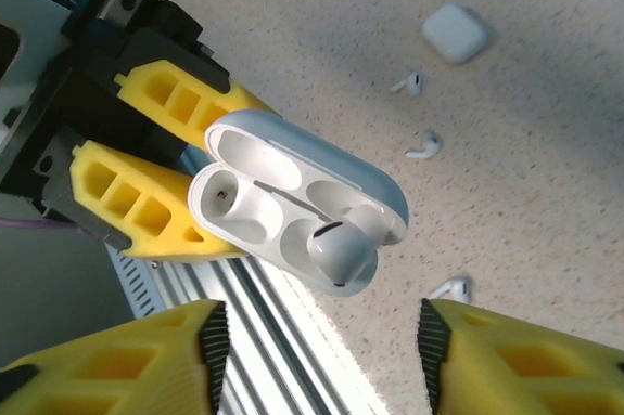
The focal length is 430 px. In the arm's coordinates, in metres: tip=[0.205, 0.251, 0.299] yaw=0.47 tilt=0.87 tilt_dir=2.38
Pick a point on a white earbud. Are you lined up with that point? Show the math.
White earbud: at (458, 287)
Where the gripper would land if lowered straight down: (454, 316)
Offset right in the picture ≈ 0.006 m
Offset up in the picture ≈ 0.021 m
Picture right, in the arm's axes = (cos(yaw), sin(yaw)) = (cos(0.47), sin(0.47)) = (0.892, 0.453)
Picture up, in the arm's axes = (-sin(yaw), cos(yaw)) = (-0.453, 0.892)
Move = offset right * picture right + offset up * picture up = 0.006 * (0.892, 0.453) + 0.021 * (-0.453, 0.892) = (-0.004, 0.021) m
Target = tip + move = (0.205, 0.251) + (-0.004, 0.021) = (0.201, 0.272) m
Length of the move = sqrt((-0.004)^2 + 0.021^2) = 0.021 m
Lined up (within 0.02 m)? 0.021 >= 0.02, so no
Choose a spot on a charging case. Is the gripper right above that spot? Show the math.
Charging case: at (277, 182)
Where the gripper would land if lowered straight down: (454, 316)
Offset right in the picture ≈ -0.017 m
Offset up in the picture ≈ 0.035 m
Picture right, in the arm's axes = (cos(yaw), sin(yaw)) = (cos(0.47), sin(0.47)) = (0.892, 0.453)
Picture up, in the arm's axes = (-sin(yaw), cos(yaw)) = (-0.453, 0.892)
Move = offset right * picture right + offset up * picture up = -0.017 * (0.892, 0.453) + 0.035 * (-0.453, 0.892) = (-0.031, 0.024) m
Target = tip + move = (0.205, 0.251) + (-0.031, 0.024) = (0.174, 0.275) m
Length of the move = sqrt((-0.031)^2 + 0.024^2) = 0.039 m
Lined up (within 0.02 m)? 0.039 >= 0.02, so no
